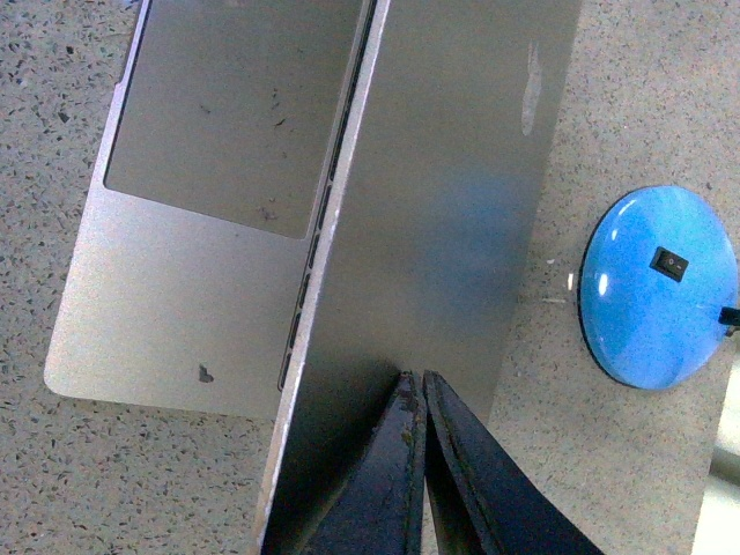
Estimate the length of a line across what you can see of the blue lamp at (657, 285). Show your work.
True size ≈ 13.7 cm
Edge pixels: (653, 187), (663, 387)
Apparent size = √((663 − 653)² + (387 − 187)²) = 200 px
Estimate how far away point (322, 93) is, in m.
0.212
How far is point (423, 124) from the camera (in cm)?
8.7
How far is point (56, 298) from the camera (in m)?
0.179
